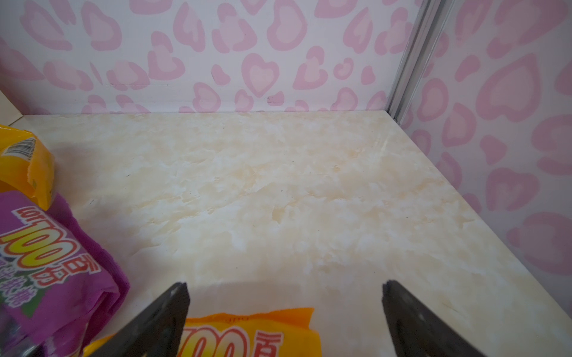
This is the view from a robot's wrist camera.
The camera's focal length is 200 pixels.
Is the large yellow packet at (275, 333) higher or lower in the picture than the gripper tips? lower
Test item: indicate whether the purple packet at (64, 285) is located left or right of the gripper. left
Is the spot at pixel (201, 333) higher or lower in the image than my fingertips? lower
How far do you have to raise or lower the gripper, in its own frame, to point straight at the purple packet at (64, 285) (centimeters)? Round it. down: 2
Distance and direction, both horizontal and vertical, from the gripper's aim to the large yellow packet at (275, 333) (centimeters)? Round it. left: 0 / down: 4
